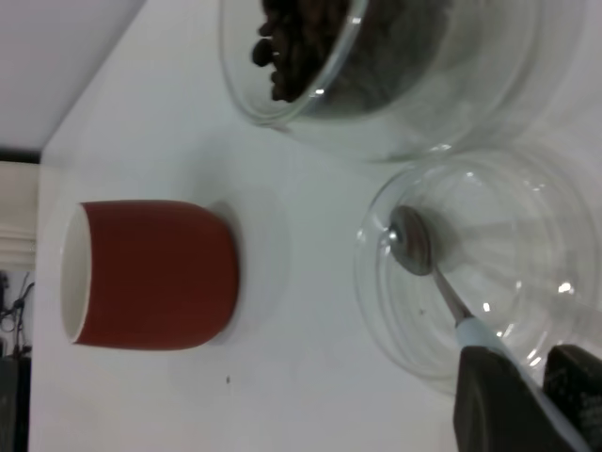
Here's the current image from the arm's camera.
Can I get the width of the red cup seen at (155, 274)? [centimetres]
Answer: 11.4 centimetres
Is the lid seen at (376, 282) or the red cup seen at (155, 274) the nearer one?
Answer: the lid
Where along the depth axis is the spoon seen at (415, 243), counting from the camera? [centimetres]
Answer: 21.5 centimetres
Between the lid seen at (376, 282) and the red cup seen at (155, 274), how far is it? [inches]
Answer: 5.2 inches
